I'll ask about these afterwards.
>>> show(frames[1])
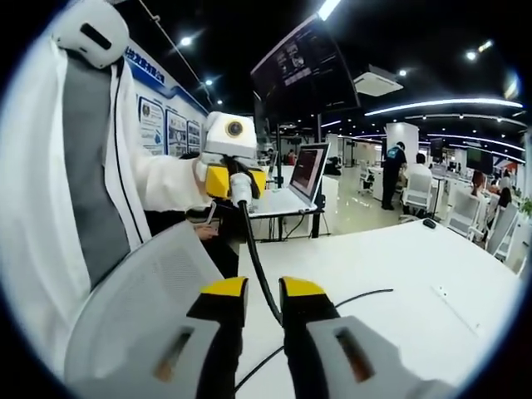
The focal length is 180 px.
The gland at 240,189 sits 0.148 m from the camera.
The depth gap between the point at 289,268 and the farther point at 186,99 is 2.289 m.
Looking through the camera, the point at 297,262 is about 0.552 m away.
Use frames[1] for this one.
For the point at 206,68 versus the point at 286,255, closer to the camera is the point at 286,255.
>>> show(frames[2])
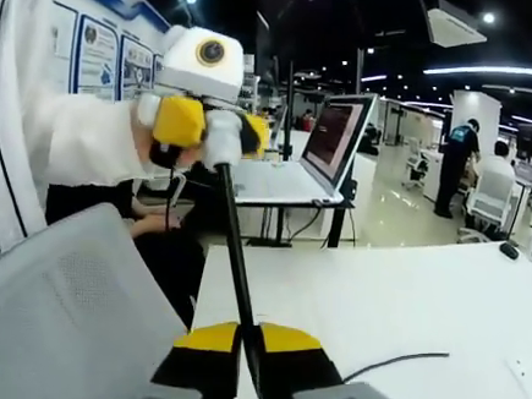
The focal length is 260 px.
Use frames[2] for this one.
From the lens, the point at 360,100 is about 0.544 m away.
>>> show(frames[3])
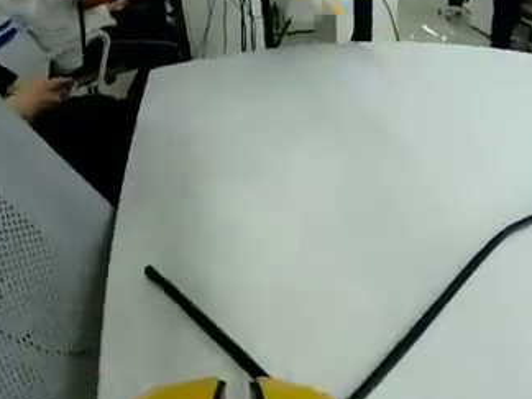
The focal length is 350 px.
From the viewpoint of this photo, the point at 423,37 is 2.783 m away.
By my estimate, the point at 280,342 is 0.158 m from the camera.
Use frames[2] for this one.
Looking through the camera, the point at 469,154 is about 2.675 m away.
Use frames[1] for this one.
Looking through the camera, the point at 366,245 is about 0.613 m away.
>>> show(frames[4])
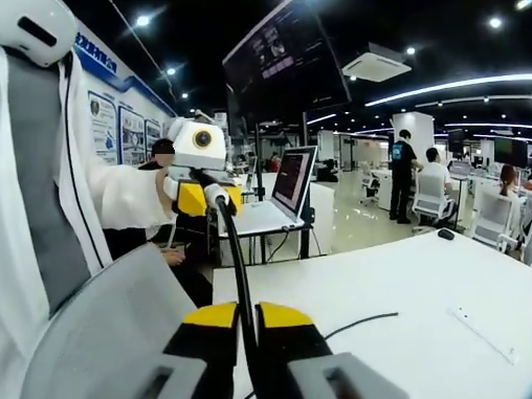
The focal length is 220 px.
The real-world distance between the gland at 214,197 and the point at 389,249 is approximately 0.810 m.
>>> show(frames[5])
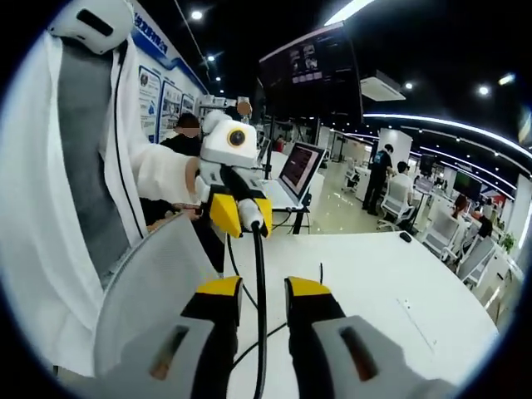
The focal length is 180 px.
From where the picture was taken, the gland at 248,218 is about 0.157 m away.
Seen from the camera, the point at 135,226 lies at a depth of 0.240 m.
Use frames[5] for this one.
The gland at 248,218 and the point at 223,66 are 4.318 m apart.
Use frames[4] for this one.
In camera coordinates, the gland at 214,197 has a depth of 0.193 m.
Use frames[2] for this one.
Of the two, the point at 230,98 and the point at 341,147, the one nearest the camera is the point at 230,98.
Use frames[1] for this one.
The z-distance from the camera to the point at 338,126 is 4.859 m.
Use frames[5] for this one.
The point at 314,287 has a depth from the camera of 0.089 m.
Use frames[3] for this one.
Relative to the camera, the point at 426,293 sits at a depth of 0.170 m.
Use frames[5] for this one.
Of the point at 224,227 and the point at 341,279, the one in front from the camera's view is the point at 224,227.
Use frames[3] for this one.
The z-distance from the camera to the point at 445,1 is 3.486 m.
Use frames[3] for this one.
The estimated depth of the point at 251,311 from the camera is 0.172 m.
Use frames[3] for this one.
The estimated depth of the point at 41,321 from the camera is 0.161 m.
